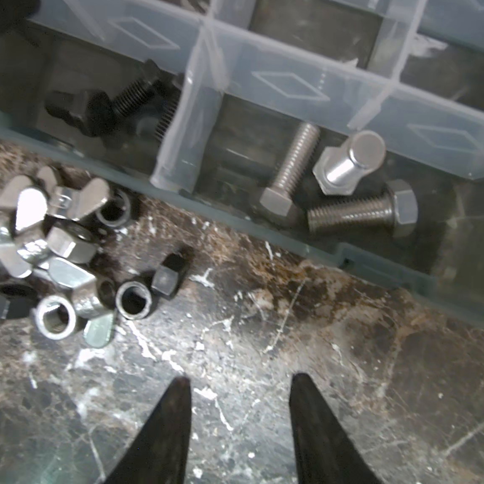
Prompt: If I tell the robot to shift its gripper rightward in the camera frame, will that help it reach the black hex-headed metal bolt at (x=83, y=109)?
Response: no

Prompt: Which way should the black hex-headed metal bolt at (x=83, y=109) slide to reach the nearer side edge of the photo, left or right?
Response: left

Prompt: Should the gripper head left in the camera's view if it wants to get sideways closer to the black nut at (x=10, y=298)?
Response: yes

